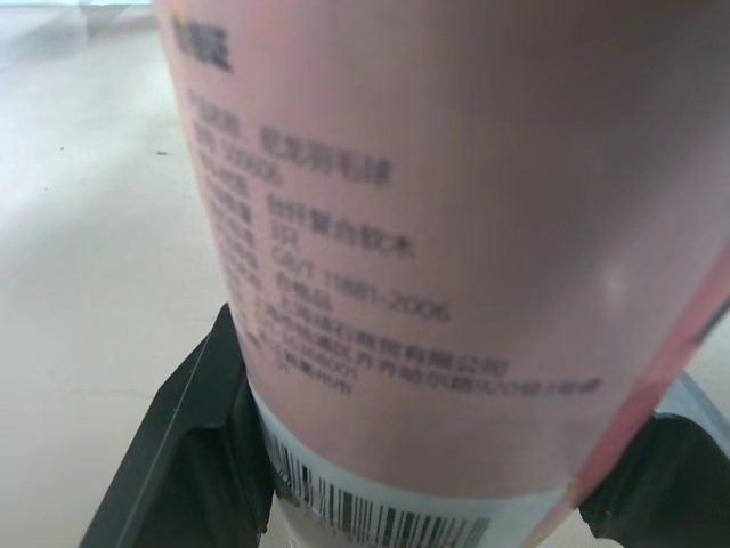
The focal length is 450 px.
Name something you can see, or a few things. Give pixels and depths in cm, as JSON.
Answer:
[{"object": "barcode", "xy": [375, 520], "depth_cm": 5.8}]

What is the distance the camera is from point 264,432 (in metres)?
0.064

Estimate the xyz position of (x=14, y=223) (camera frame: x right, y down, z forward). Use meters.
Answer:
(-0.136, -0.020, 0.170)

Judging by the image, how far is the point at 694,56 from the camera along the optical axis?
0.115 ft

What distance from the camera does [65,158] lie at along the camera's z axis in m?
0.211

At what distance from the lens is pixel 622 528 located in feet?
0.216

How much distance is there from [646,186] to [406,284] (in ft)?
0.079

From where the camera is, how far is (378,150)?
4.1 cm

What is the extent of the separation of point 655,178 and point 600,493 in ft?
0.164

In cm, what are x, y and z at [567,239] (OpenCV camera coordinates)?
(1.9, -0.3, 4.2)

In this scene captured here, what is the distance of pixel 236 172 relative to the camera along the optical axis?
0.050 m

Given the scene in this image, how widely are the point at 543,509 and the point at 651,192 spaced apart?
4.4 centimetres

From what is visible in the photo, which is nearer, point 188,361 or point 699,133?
point 699,133

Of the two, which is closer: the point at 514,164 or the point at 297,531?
the point at 514,164

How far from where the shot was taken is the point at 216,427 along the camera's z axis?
57 mm

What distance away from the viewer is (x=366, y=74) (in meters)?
0.038

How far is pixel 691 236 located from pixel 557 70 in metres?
0.023
